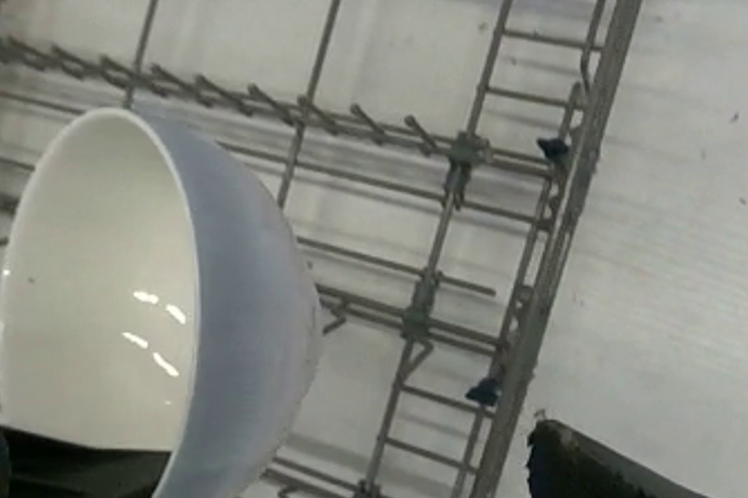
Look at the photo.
Should someone behind the camera, looking the same way, grab the rack at <528, 208> with their right or left hand if they want to reach across their body?
(A) right
(B) left

(B) left

A puck slides from the bowl at <159, 320> horizontally toward the right border of the image. Will it go over the image's central vertical line?
(A) no
(B) yes

(B) yes

